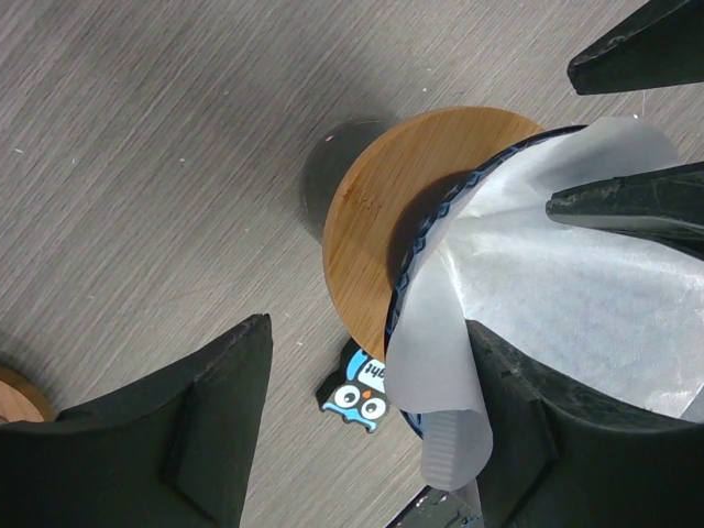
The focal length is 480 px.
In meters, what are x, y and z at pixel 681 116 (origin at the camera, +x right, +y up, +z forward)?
(0.244, 0.110, 0.341)

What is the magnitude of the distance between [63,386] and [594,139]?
12.33 inches

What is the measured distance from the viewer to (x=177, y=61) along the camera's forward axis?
252 millimetres

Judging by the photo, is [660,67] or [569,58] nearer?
[660,67]

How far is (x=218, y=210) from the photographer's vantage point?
282 mm

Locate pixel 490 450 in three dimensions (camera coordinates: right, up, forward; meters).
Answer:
(0.030, -0.041, 0.102)

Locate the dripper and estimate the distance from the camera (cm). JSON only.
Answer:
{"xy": [377, 209], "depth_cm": 15.4}

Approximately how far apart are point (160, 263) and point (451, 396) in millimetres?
226

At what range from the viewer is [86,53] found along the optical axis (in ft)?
0.79

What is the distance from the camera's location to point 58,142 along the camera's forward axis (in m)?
0.25

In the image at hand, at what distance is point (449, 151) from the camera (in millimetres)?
154

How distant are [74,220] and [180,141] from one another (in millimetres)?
73

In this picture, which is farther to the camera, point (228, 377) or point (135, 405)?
point (228, 377)

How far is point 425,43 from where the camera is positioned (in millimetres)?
280

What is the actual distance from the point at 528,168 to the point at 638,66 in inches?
1.50

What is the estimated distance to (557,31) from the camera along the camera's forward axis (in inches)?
11.70

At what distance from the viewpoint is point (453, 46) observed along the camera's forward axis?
28.5 cm

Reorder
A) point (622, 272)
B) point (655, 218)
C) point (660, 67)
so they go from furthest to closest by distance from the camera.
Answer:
1. point (622, 272)
2. point (660, 67)
3. point (655, 218)
